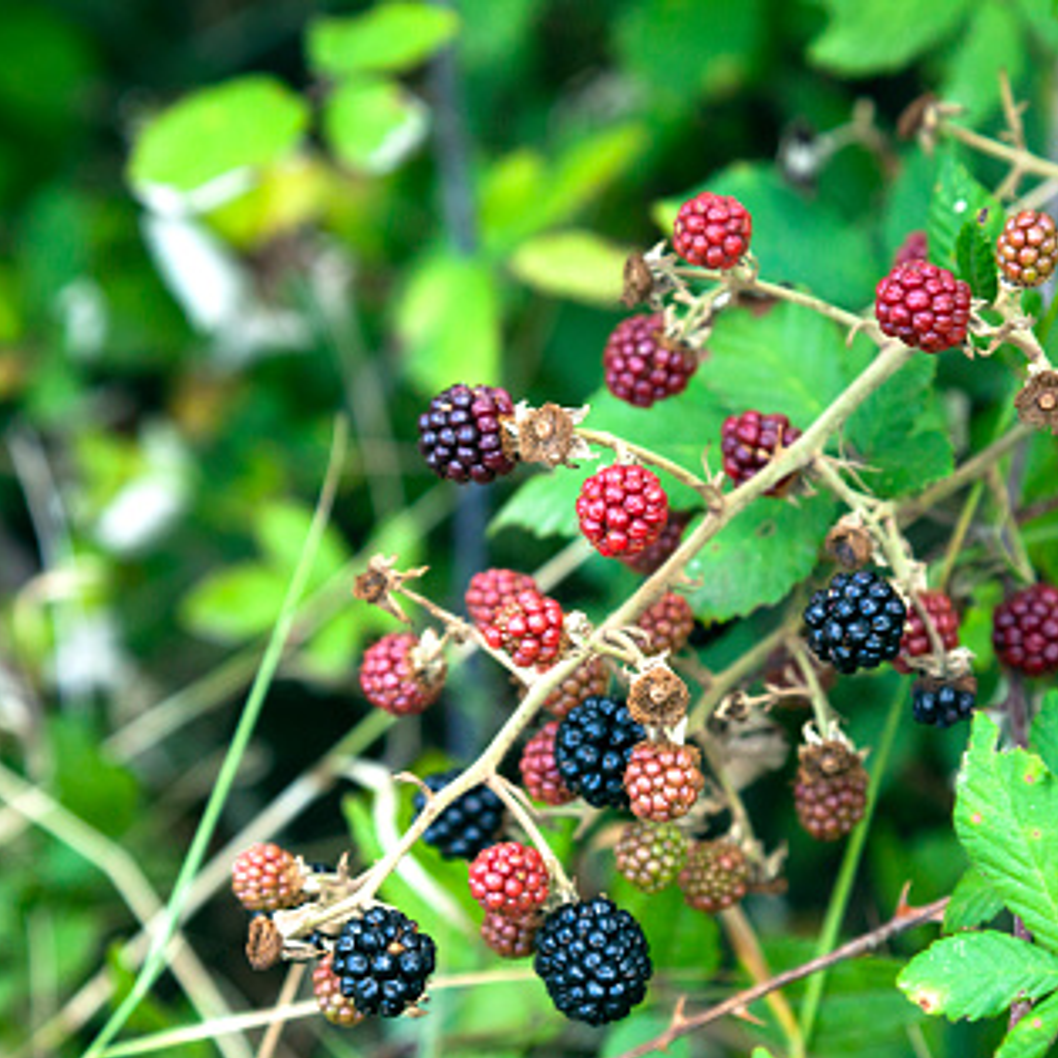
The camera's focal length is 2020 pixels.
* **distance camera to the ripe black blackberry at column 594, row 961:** 0.275 m.
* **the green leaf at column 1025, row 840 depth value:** 0.273 m.
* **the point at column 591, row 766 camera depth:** 0.282 m.
